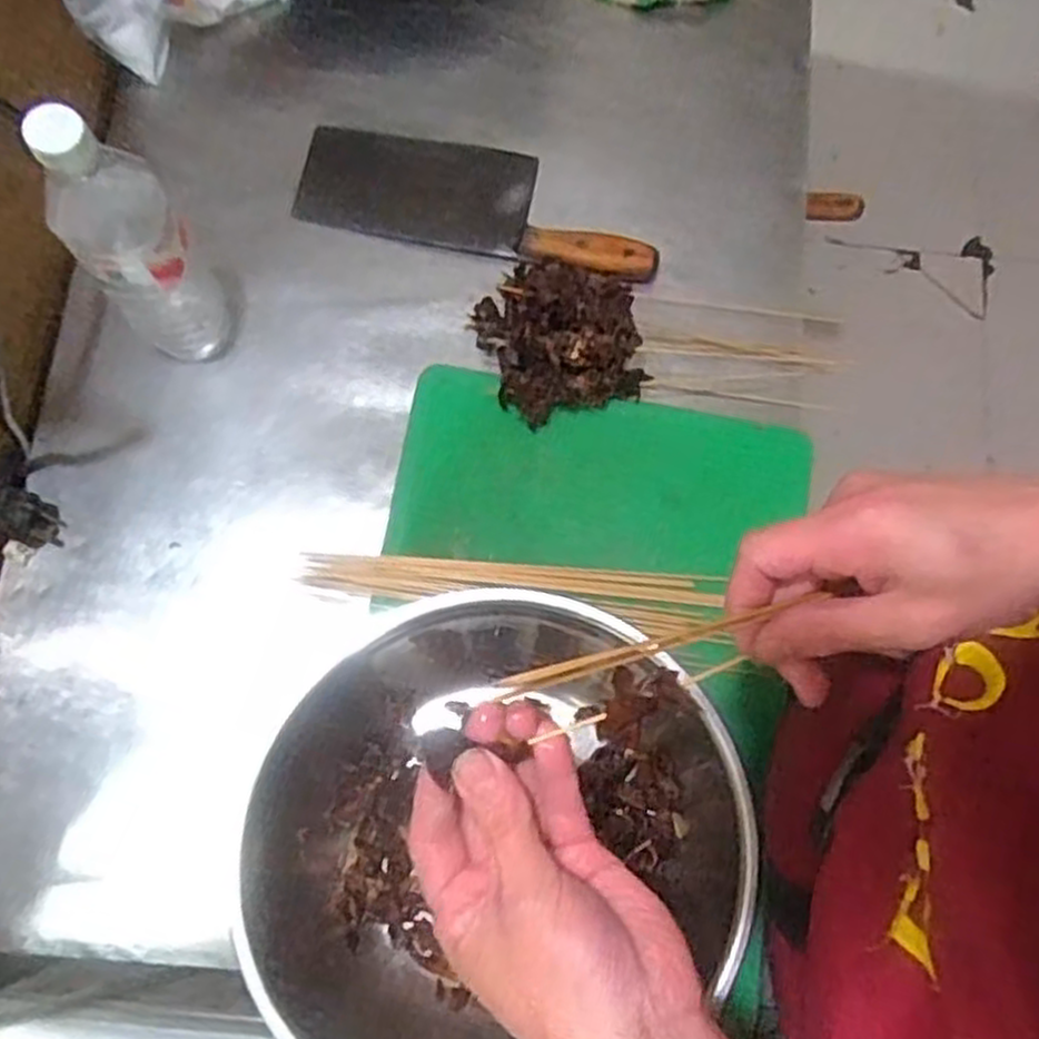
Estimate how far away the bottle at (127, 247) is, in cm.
59.2
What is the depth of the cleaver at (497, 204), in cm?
74.1
